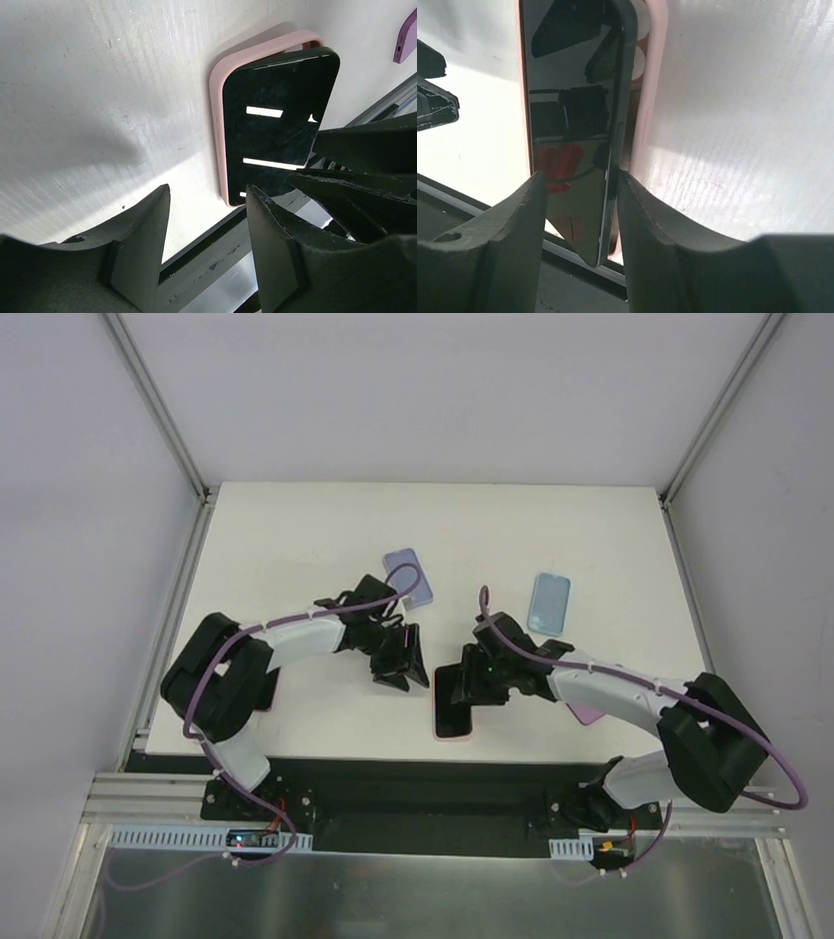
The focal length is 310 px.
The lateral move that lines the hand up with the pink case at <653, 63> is 1.3 inches right.
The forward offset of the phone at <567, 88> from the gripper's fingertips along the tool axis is 1.2 inches.
